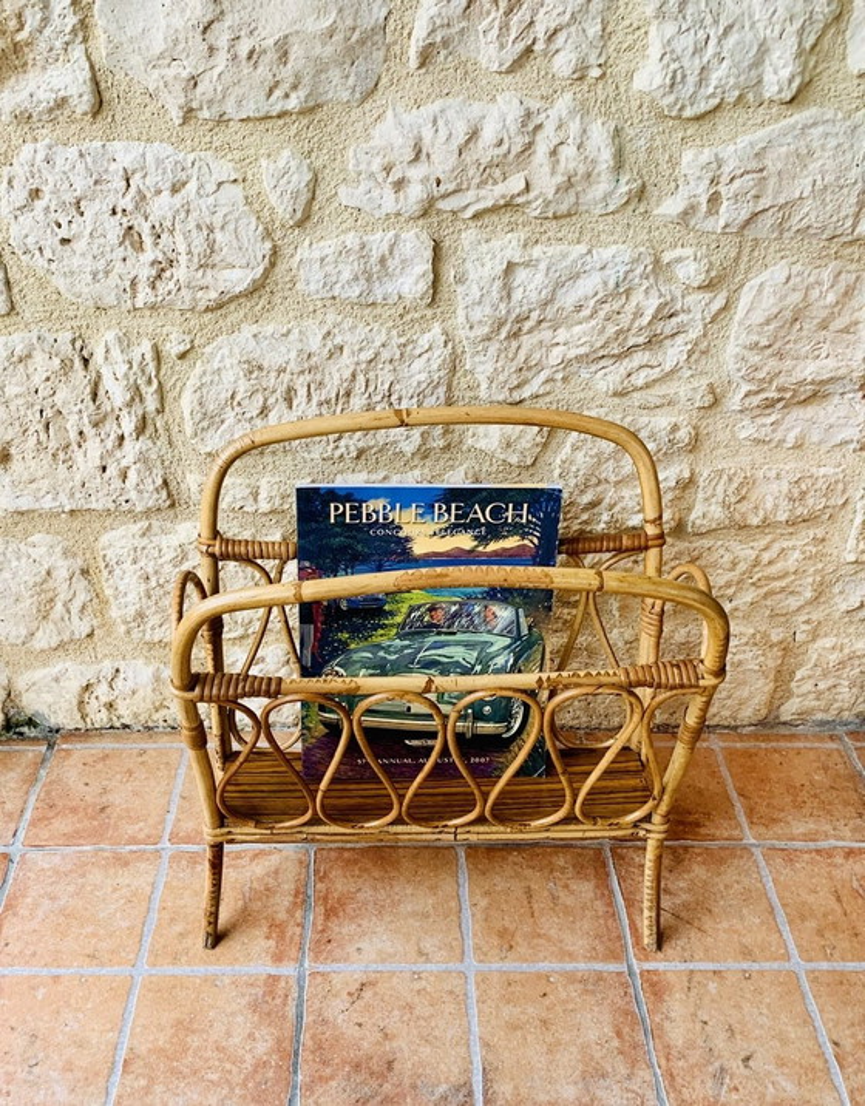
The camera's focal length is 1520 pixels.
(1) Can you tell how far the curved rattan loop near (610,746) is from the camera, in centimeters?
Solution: 126.6 centimeters
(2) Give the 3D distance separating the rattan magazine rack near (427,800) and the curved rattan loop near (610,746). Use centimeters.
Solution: 18.3 centimeters
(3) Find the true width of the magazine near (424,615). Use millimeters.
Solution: 214 millimeters
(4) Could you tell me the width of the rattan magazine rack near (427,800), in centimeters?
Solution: 47.2 centimeters
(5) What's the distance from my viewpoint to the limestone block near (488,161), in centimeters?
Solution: 128.9 centimeters
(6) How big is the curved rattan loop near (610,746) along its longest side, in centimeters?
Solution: 11.4 centimeters
